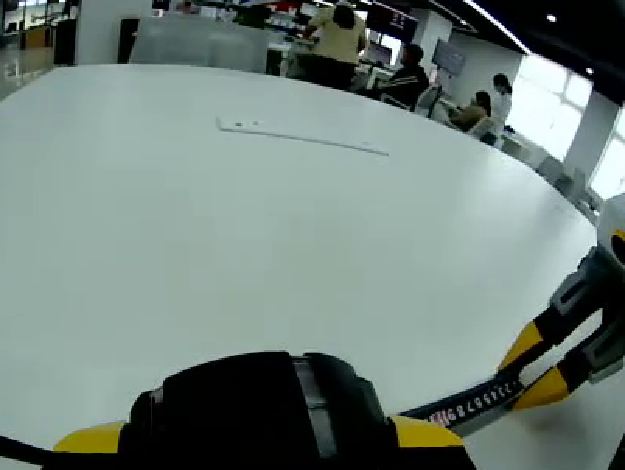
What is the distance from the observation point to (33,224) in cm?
19.5

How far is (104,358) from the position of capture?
0.14m

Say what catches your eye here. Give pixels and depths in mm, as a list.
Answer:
- case (251, 445): 62 mm

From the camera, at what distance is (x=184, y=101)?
52.8cm

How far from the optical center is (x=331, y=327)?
0.699 feet

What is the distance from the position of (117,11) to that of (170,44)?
466.7 centimetres

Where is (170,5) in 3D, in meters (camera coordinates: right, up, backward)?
(-2.423, 4.332, -4.618)

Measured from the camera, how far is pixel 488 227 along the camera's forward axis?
47.3 centimetres

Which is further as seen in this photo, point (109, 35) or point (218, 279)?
point (109, 35)

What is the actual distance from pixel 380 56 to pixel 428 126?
11.915 ft

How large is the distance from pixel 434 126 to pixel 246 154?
0.95 meters

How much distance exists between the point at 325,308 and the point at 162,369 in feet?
0.38

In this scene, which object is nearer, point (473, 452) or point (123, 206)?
point (473, 452)

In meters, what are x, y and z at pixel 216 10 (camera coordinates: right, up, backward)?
(-1.640, 4.330, -5.048)

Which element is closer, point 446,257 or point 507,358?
point 507,358

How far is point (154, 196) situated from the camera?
272 millimetres

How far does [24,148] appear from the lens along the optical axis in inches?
10.94

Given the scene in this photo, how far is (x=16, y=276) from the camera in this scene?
0.15 m
